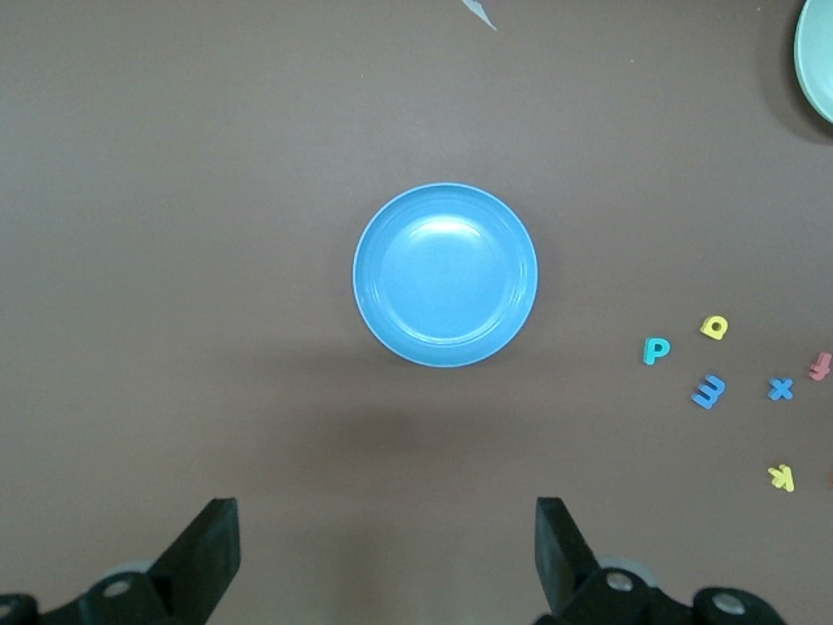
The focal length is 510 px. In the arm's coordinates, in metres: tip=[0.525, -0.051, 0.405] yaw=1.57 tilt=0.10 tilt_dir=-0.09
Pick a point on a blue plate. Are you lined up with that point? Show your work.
Blue plate: at (444, 266)
Where the gripper would land: (414, 306)
Error right in the picture ~ 0.034 m
Error up in the picture ~ 0.044 m
Picture right, in the arm's axes = (cos(yaw), sin(yaw)) = (cos(1.57), sin(1.57)) = (0.001, 1.000)
Picture up, in the arm's axes = (-sin(yaw), cos(yaw)) = (-1.000, 0.001)
Move = error right * picture right + error up * picture up = 0.034 * (0.001, 1.000) + 0.044 * (-1.000, 0.001) = (-0.044, 0.034) m
Goal = tip + move = (0.525, -0.051) + (-0.044, 0.034) = (0.481, -0.017) m
Length of the move = sqrt((-0.044)**2 + 0.034**2) = 0.056 m
Lined up (within 0.02 m)? 0.056 >= 0.02, so no
